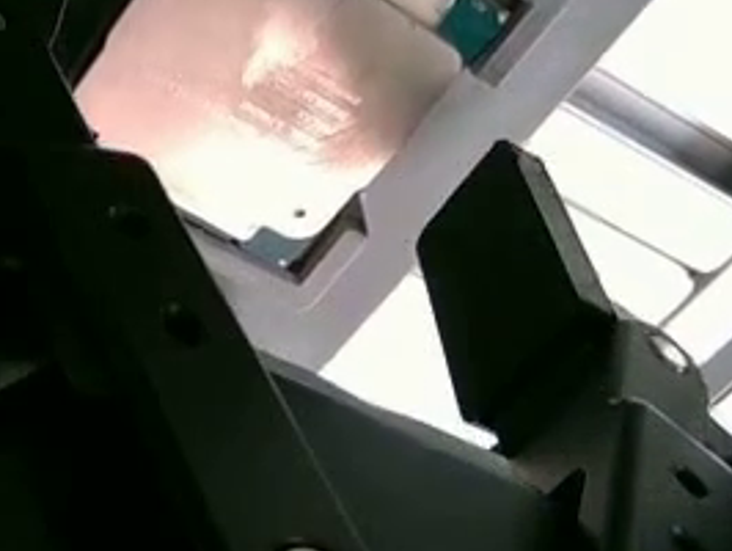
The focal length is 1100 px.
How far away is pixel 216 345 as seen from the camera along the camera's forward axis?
0.079 metres

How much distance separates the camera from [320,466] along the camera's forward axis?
0.082m

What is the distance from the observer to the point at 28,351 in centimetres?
8.9

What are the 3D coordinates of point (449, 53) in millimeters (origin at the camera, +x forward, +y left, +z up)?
(147, -11, 30)

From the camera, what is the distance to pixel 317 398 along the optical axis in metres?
0.088

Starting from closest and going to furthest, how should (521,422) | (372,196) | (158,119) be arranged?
(521,422) → (158,119) → (372,196)

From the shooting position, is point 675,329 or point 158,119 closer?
point 158,119

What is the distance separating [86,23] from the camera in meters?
0.152

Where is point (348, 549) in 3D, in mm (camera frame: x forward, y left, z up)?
(70, 1, -17)

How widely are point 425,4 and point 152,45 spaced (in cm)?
3.6

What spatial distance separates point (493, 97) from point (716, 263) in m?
0.062

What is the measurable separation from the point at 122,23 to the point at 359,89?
3.3 centimetres

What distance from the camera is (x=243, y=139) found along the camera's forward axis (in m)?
0.151

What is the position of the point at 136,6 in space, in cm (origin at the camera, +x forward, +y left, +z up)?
(13.7, 3.0, 3.5)

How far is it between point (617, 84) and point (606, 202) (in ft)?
0.078

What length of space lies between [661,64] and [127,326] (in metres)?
0.125

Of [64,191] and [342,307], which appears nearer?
[64,191]

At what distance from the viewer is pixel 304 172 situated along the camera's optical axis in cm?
15.6

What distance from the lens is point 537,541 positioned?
89mm

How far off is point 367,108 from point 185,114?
0.082ft

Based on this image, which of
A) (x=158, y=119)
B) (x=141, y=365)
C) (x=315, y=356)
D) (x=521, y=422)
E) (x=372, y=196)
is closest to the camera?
(x=141, y=365)

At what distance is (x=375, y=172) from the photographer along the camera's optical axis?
0.515ft

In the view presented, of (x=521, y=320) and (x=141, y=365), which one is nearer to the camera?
(x=141, y=365)
